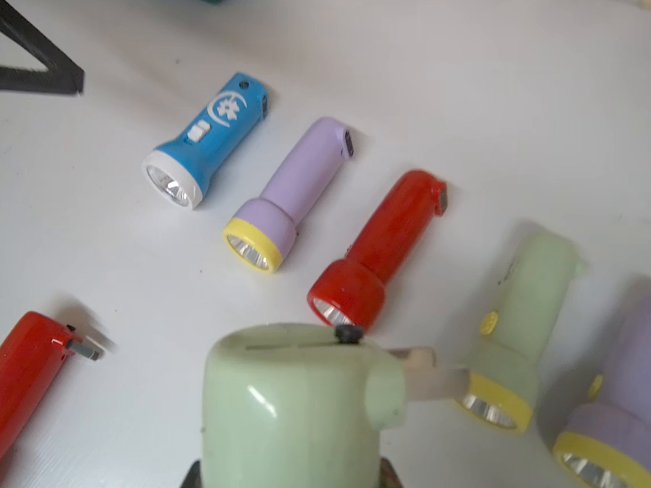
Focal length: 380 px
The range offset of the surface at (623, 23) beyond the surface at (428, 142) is 6.1 cm.
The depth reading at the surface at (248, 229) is 25.3 cm.
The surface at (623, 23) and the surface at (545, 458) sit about 37.1 cm from each other.
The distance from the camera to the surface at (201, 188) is 28.3 cm.
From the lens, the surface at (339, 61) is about 36.6 cm away.
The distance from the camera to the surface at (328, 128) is 29.8 cm.
